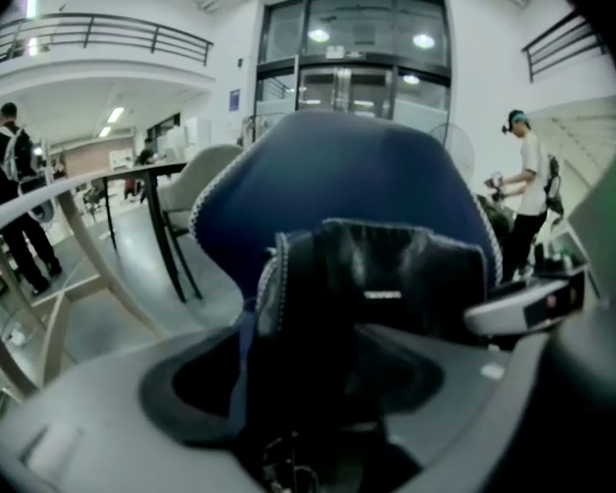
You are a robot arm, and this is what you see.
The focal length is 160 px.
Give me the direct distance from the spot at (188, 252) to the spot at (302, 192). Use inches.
55.7
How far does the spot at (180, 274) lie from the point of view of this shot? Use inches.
37.6
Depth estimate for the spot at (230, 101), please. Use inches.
95.3
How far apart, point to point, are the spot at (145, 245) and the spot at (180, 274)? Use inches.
31.5
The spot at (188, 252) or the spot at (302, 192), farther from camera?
spot at (188, 252)
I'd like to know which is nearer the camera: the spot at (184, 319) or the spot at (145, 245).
spot at (184, 319)
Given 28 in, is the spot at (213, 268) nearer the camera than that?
no
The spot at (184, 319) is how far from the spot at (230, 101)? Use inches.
150.2
